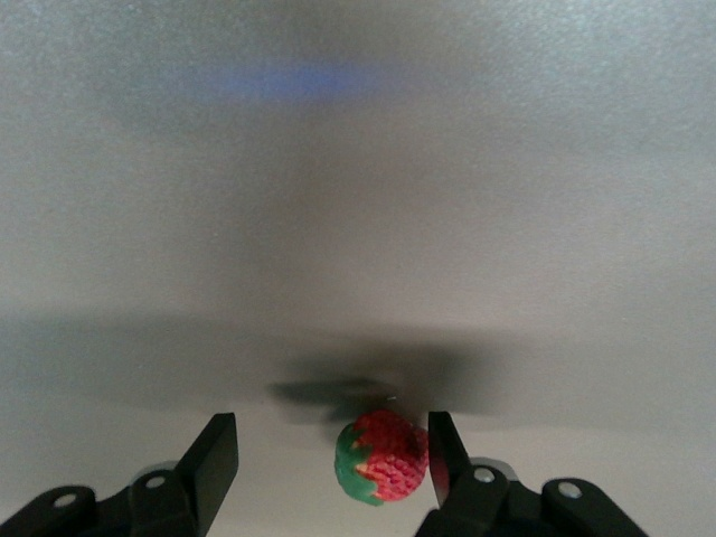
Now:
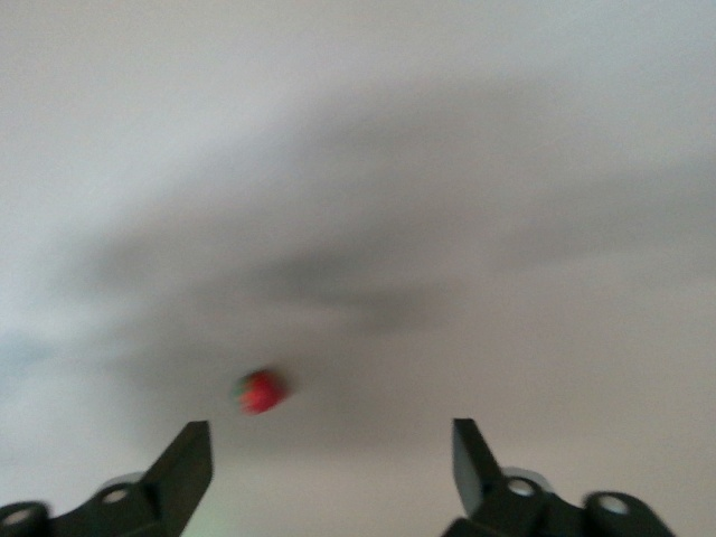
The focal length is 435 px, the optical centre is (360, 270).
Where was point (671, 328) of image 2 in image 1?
[108, 337]
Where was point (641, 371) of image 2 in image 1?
[86, 389]
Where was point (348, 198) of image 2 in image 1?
out of view
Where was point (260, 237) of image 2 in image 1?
out of view
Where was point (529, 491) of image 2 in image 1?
on the gripper
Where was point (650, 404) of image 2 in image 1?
[108, 432]
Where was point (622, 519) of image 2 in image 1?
on the gripper
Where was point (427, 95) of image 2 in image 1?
out of view
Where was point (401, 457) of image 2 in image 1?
out of view
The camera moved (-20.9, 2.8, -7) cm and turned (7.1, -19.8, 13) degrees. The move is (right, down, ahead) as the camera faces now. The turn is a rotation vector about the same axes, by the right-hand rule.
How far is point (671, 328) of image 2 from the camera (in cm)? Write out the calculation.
Same point in image 1: (108, 337)
Lens distortion: small
With the camera's turn undone = (108, 337) rotated by (-7.1, 19.8, -13) degrees = (300, 417)
Parallax in x = 300 - 671 = -371 px
Pixels from centre = 300 - 360 = -60 px
Depth = (focal length * move right - pixels from centre * move ahead) / parallax = (435 * (-20.9) - (-60) * (-7)) / (-371) = (-9091.5 - 420) / (-371) = -9511.5 / (-371) = 25.6 cm
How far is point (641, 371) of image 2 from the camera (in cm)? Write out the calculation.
Same point in image 1: (86, 389)
Lens distortion: small
With the camera's turn undone = (86, 389) rotated by (-7.1, 19.8, -13) degrees = (291, 468)
Parallax in x = 291 - 641 = -350 px
Pixels from centre = 291 - 360 = -69 px
Depth = (focal length * move right - pixels from centre * move ahead) / parallax = (435 * (-20.9) - (-69) * (-7)) / (-350) = (-9091.5 - 483) / (-350) = -9574.5 / (-350) = 27.4 cm
